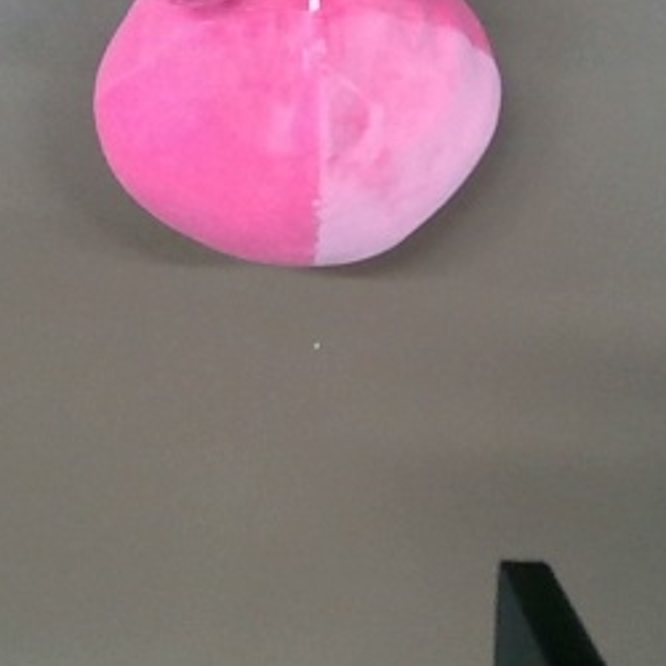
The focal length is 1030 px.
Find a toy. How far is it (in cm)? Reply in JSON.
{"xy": [299, 89], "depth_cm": 42.0}
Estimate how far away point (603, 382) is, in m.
0.57
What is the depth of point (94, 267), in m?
0.57
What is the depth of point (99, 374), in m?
0.58
